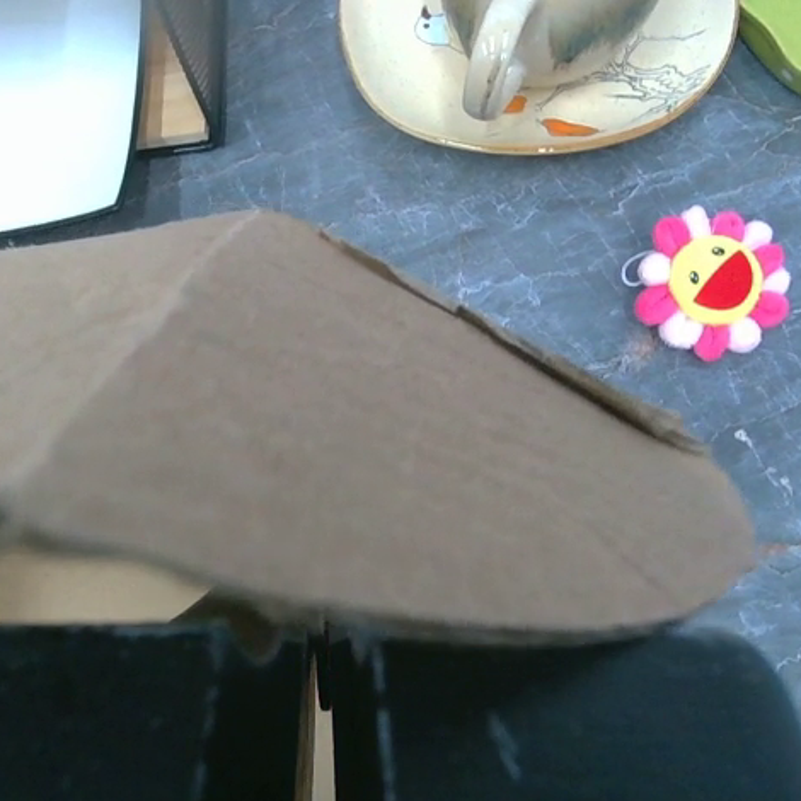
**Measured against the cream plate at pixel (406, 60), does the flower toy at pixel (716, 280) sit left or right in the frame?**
Right.

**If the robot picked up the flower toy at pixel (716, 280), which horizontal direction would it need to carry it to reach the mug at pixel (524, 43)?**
Left.

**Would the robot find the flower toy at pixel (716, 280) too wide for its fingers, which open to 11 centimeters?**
No.

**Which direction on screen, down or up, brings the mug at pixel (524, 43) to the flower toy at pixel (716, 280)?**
Down.

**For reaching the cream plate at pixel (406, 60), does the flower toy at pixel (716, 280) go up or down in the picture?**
Up.

